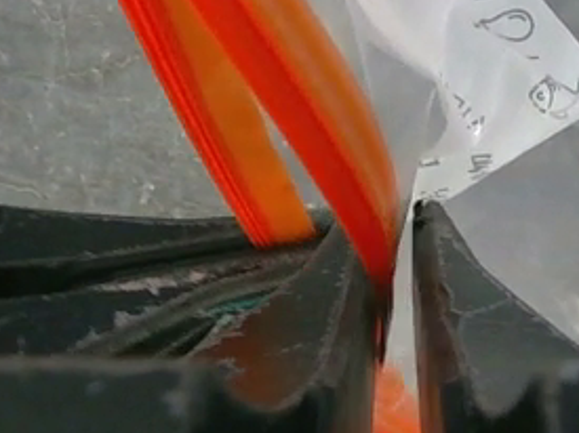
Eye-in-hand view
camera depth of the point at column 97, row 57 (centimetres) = 34.4
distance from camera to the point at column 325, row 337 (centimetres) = 8.9
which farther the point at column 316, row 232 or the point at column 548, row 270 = point at column 548, row 270
